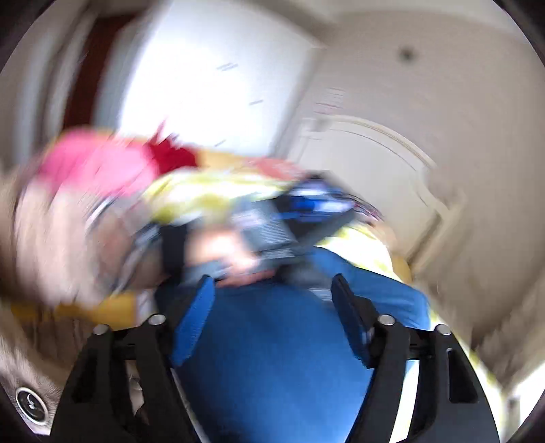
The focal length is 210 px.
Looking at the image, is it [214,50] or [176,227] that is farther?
[214,50]

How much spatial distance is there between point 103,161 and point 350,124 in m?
1.60

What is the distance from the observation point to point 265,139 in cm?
205.7

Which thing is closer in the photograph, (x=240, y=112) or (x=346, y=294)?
(x=346, y=294)

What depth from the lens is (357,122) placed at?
4.512 feet

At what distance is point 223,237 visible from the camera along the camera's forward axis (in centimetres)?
19.7

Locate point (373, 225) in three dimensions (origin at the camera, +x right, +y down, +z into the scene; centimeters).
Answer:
(54.7, 0.0, 106.0)

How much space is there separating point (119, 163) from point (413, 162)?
4.996 ft

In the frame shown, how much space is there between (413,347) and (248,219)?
0.18 meters

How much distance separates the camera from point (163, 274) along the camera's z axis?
18.8 cm

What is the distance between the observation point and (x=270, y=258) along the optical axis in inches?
7.01

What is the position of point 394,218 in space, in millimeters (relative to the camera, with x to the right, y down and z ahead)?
(750, -42, 1153)

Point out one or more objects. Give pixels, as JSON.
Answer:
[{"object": "jacket", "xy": [272, 340]}]

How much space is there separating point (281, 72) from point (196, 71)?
2.739 ft

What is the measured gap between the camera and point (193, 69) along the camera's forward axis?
132.3 centimetres

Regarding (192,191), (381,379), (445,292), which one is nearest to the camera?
(381,379)

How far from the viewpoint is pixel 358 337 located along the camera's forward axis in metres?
0.07

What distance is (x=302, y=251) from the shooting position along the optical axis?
189 mm
